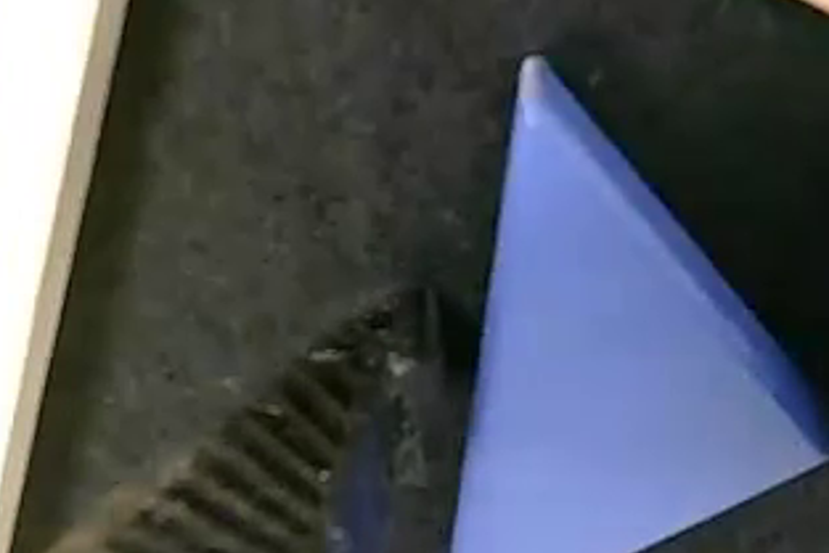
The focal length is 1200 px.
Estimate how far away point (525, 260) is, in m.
0.105
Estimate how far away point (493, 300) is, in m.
0.108
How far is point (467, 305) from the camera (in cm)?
11.6
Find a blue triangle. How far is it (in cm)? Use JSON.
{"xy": [639, 406], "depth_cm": 11.2}
